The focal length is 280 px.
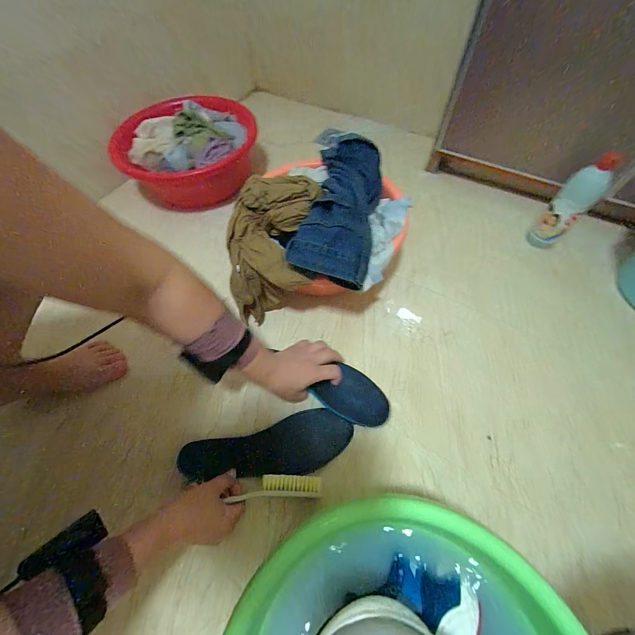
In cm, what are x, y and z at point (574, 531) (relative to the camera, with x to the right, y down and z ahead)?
(36.2, 30.1, 39.3)

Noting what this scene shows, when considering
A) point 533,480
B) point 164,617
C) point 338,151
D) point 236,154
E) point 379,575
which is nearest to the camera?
point 379,575

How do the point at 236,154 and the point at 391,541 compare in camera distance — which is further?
the point at 236,154

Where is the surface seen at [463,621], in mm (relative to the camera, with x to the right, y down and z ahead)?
(154, 321, 294)

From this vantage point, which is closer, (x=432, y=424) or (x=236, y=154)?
(x=432, y=424)

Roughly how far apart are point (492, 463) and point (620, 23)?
81.0cm

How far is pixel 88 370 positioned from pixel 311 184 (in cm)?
54.7

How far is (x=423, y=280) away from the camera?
0.62 meters

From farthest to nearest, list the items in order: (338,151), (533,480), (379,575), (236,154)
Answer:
(236,154)
(338,151)
(533,480)
(379,575)

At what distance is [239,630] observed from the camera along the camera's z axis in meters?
0.27

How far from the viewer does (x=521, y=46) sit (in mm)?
548

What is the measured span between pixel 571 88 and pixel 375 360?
714 millimetres

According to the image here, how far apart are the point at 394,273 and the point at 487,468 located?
0.40 m

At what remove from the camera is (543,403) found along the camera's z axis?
0.48 m

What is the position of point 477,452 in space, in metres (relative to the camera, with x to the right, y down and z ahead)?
(0.258, 0.218, 0.449)

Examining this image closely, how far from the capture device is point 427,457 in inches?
17.64

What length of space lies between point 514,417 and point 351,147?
58.0cm

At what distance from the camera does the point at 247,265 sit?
1.619 ft

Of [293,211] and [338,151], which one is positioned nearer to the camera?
[293,211]

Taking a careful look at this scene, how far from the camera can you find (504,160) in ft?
2.42

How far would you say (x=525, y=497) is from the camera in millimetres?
414

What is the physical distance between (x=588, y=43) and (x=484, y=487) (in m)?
0.83

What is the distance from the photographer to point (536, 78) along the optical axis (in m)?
0.58
